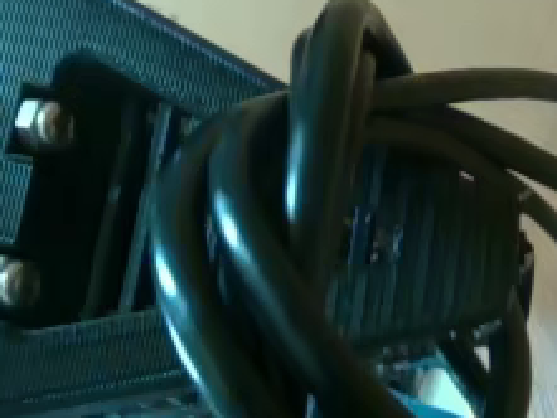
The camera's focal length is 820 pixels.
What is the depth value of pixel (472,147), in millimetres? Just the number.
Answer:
103
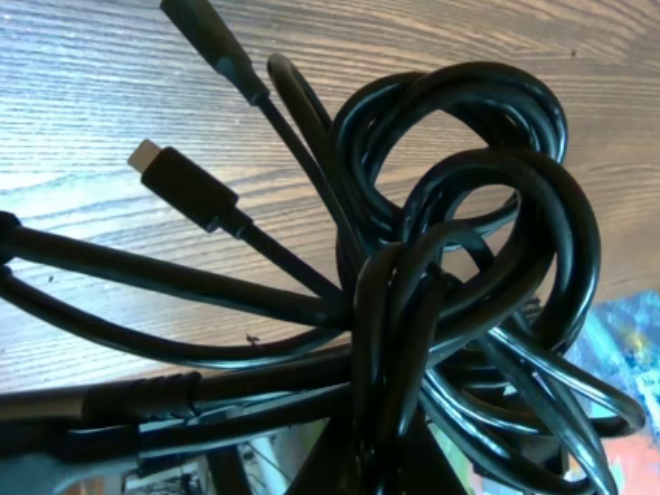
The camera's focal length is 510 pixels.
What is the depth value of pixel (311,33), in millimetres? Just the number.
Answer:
241
